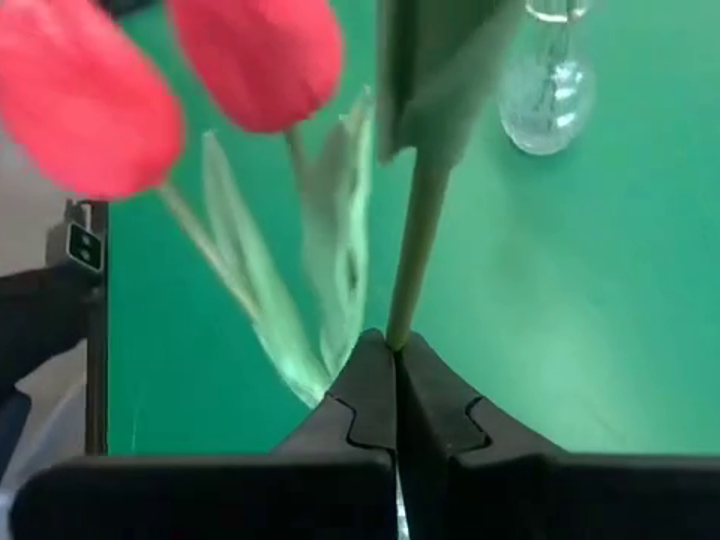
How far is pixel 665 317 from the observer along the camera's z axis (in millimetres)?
351

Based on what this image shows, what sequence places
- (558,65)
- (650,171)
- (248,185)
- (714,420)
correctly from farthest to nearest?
(248,185) → (650,171) → (558,65) → (714,420)

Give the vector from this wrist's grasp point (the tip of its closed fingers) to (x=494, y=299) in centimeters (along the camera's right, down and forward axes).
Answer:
(9.8, 0.4, 27.6)

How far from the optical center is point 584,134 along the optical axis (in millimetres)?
434

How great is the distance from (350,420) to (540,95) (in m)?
0.374

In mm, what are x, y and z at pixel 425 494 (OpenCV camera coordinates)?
(10, 35, 75)

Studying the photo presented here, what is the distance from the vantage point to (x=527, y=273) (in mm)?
389

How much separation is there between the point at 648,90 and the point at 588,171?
10.3 centimetres

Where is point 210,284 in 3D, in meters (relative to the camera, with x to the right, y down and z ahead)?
(-0.140, 0.013, 0.452)

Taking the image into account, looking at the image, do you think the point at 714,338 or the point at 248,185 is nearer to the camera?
the point at 714,338

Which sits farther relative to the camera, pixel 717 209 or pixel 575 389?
pixel 717 209

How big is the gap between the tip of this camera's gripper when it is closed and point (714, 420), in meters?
0.313

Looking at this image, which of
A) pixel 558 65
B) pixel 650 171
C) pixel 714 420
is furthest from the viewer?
pixel 650 171

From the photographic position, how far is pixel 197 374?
1.352 feet

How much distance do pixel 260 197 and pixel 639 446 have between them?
0.378 m

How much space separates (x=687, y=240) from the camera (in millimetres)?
372

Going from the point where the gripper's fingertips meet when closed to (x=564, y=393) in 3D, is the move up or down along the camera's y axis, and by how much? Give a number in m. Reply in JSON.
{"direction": "down", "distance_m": 0.067}

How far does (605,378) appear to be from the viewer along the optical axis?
0.342 meters

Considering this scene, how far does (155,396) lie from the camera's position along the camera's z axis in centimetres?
41.2

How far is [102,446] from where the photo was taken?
0.401m

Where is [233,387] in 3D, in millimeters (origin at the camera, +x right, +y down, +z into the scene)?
(-106, 98, 400)

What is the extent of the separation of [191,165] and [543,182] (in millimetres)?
360

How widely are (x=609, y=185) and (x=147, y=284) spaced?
1.402 ft

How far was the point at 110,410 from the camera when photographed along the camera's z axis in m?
0.415

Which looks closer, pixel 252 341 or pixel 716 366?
pixel 716 366

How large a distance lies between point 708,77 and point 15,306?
2.888ft

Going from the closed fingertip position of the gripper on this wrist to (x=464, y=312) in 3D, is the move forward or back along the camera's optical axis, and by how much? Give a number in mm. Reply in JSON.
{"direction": "forward", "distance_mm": 277}
